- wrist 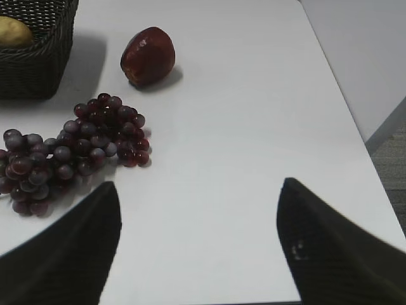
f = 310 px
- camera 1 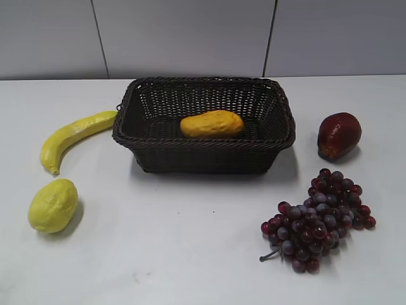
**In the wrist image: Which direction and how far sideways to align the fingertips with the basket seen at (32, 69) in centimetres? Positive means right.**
-20.8

